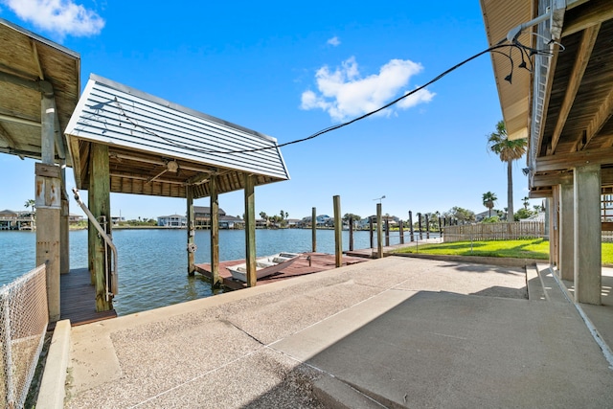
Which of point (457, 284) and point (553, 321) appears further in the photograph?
point (457, 284)

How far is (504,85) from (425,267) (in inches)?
252

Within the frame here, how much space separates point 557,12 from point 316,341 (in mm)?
3947

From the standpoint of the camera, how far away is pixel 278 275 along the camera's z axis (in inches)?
380

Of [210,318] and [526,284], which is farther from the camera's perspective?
[526,284]

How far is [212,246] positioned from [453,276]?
311 inches

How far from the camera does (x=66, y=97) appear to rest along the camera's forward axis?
18.5 ft

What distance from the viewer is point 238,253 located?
2372cm

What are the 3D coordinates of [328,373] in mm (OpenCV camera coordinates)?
(225, 1760, 2812)

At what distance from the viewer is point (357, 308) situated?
16.7 feet

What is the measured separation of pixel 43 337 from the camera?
3.66 metres

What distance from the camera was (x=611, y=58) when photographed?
2.43 meters

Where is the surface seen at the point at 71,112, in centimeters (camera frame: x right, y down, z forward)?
(-551, -215, 631)

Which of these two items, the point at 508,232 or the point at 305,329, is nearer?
the point at 305,329

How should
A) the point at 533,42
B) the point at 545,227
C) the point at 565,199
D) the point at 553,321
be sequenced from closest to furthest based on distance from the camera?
the point at 533,42, the point at 553,321, the point at 565,199, the point at 545,227

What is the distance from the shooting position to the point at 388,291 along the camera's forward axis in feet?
20.9

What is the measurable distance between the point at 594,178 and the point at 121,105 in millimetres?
8657

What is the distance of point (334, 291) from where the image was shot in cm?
645

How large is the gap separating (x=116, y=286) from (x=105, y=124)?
2.91 meters

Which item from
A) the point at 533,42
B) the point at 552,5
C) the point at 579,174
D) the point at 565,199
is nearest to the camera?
the point at 552,5

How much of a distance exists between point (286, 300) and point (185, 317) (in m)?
2.00

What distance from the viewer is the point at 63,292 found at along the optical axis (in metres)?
6.77

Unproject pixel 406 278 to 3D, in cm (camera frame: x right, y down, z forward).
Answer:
(297, 219, 799)
